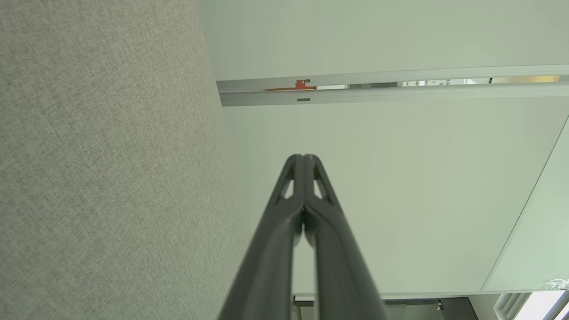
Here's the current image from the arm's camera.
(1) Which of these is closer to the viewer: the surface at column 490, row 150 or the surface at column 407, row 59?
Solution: It's the surface at column 407, row 59.
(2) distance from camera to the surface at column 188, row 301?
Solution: The camera is 12.0 inches from the surface at column 188, row 301.
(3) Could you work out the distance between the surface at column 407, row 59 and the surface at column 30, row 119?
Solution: 28.4 inches
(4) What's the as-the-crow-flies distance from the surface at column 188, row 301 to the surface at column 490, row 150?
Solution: About 35.3 inches.
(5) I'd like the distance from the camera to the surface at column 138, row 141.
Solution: The camera is 8.9 inches from the surface at column 138, row 141.
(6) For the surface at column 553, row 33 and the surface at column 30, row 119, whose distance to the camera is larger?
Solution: The surface at column 553, row 33 is the more distant one.
